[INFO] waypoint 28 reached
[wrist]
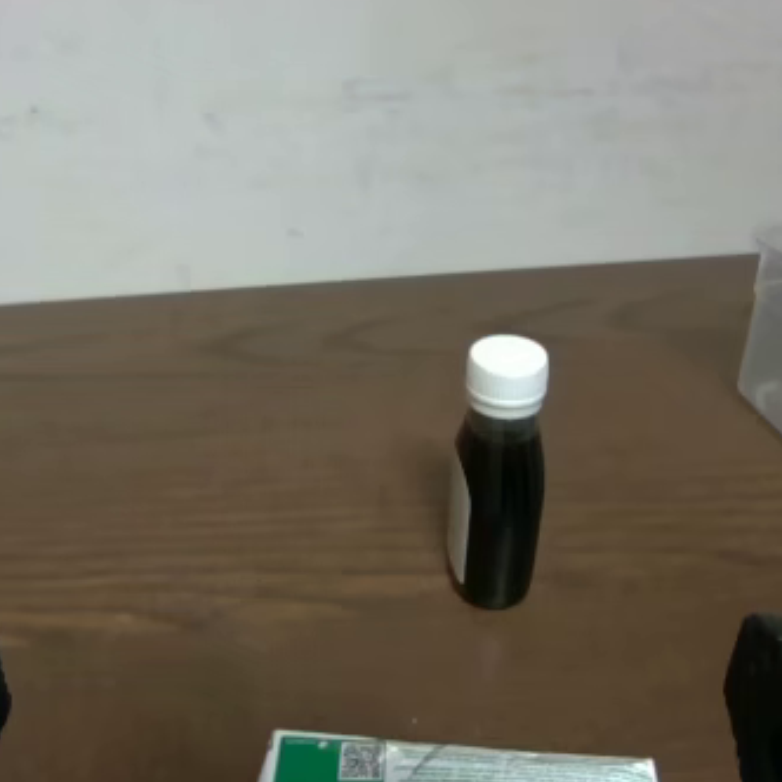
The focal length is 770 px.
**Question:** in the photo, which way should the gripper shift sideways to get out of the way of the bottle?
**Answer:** Left.

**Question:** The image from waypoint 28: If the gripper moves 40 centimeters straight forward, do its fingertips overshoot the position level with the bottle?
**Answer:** Yes.

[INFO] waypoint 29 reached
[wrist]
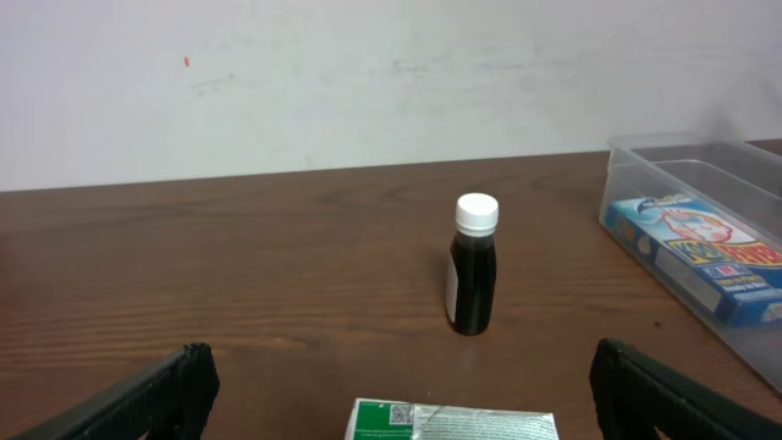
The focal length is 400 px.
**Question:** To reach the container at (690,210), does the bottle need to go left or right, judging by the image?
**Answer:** Right.

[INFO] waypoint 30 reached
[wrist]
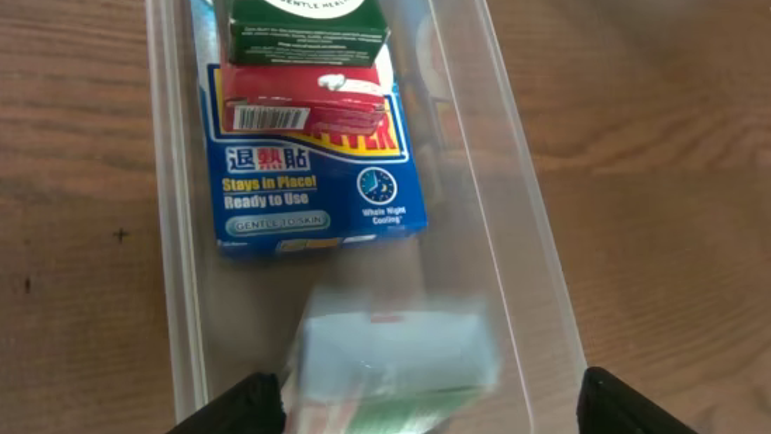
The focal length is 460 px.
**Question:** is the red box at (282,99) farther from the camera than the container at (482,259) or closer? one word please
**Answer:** Closer.

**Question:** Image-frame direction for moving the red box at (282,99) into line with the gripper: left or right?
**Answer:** Right.

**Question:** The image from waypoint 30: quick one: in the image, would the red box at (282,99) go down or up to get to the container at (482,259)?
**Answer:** Down.

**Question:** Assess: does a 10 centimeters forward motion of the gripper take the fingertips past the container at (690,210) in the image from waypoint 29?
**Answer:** No.

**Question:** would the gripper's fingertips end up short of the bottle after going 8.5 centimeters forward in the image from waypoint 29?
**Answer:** Yes.

